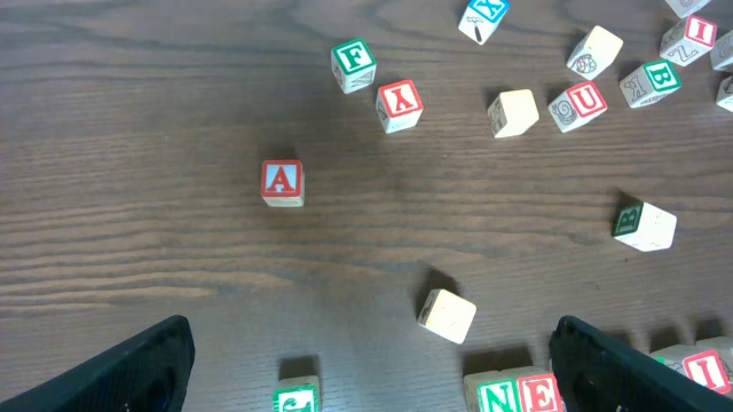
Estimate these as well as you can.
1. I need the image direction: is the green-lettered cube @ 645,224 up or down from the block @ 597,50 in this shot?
down
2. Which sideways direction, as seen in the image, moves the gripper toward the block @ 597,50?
right
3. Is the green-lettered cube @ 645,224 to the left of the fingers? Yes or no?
No.
